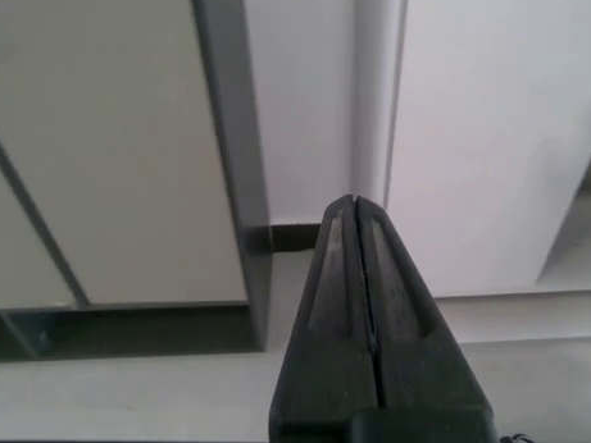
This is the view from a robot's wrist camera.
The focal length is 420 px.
Distance of the surface at (503, 208) from the lens?
Answer:
Maybe 51.8 cm.
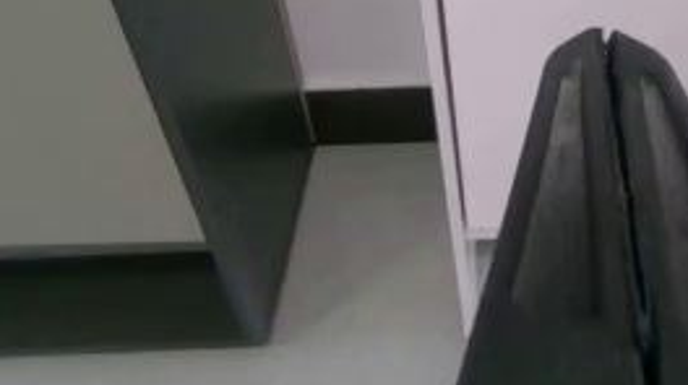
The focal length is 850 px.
Distance of the surface at (233, 79) from the lens?
Answer:
Maybe 69.8 cm.
